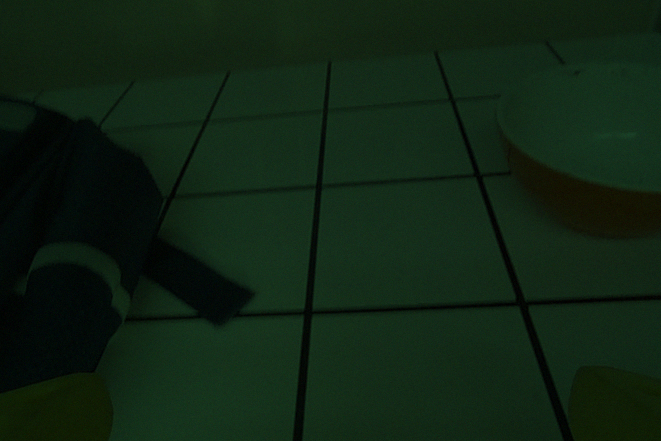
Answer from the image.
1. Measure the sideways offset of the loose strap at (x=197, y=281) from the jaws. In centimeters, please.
7.0 to the left
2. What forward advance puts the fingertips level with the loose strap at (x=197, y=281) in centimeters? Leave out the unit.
13.7
